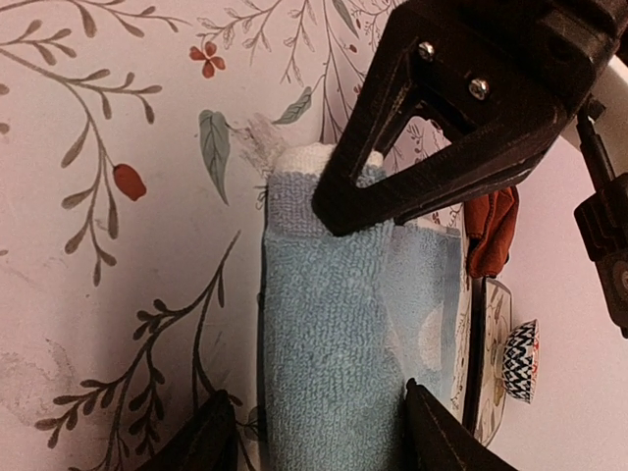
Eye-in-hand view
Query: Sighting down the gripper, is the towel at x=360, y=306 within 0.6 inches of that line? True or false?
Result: false
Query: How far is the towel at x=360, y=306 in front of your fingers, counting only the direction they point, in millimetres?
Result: 16
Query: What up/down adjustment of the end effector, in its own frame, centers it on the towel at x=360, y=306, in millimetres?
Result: up by 26
